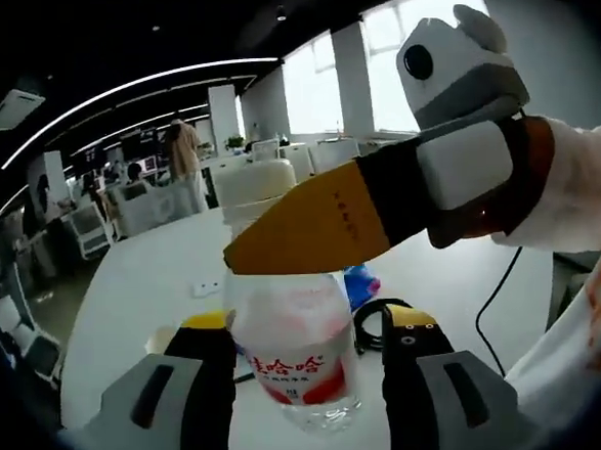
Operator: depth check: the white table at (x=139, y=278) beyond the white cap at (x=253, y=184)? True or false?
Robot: true
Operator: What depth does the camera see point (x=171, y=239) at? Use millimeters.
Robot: The depth is 720 millimeters.
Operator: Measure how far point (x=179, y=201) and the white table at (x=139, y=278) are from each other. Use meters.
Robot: Around 0.566 meters.
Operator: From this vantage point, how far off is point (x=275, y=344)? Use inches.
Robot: Maybe 2.9 inches.
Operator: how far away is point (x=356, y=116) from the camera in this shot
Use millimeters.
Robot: Roughly 2666 millimeters from the viewpoint.
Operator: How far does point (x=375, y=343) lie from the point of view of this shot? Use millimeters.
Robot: I'd say 272 millimeters.
